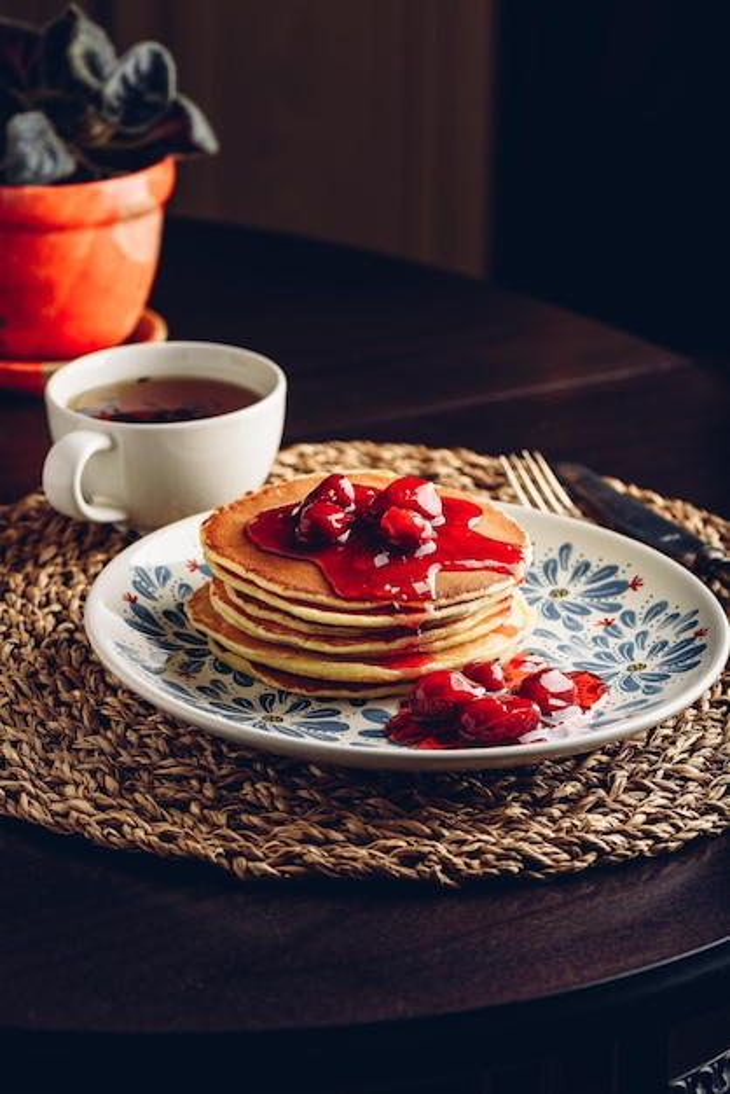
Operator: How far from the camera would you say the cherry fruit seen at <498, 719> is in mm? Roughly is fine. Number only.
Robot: 860
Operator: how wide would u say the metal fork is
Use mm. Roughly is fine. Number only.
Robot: 20
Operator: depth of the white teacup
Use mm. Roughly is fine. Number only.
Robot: 1059
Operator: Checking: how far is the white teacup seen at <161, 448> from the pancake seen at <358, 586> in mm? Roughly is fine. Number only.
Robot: 188
